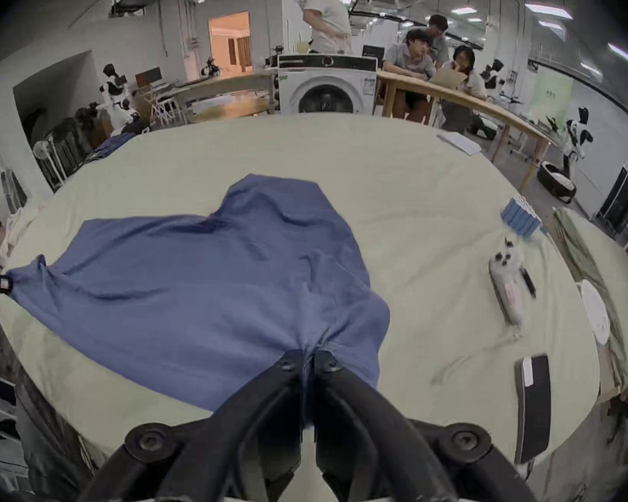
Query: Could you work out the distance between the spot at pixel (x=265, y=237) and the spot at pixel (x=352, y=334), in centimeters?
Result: 18.6cm.
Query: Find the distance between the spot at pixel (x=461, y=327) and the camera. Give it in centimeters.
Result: 23.3cm.
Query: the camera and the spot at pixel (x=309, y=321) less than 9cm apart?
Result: No.
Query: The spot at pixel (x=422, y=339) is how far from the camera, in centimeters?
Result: 22.6cm.
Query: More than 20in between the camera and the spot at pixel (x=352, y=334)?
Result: No.
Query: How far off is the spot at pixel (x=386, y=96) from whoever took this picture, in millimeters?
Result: 1124mm.
